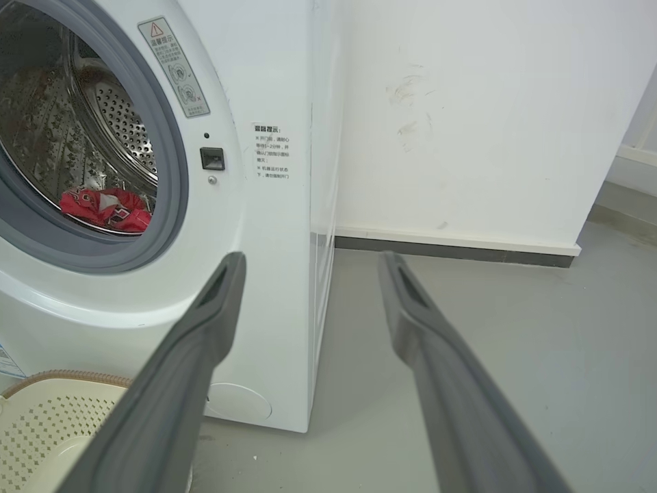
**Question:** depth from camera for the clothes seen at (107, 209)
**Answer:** Approx. 21.6 inches.

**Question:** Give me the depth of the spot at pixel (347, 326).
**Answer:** Approx. 31.8 inches.

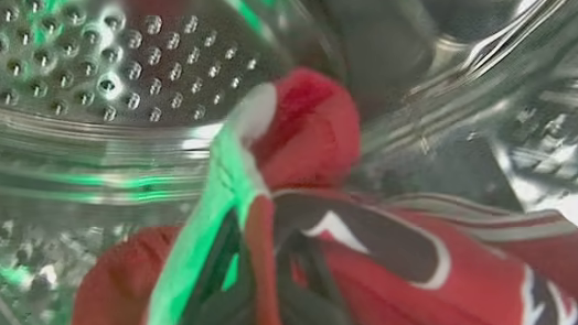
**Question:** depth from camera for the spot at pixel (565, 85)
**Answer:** Approx. 12.0 inches.

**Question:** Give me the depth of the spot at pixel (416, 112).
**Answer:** Approx. 13.5 inches.

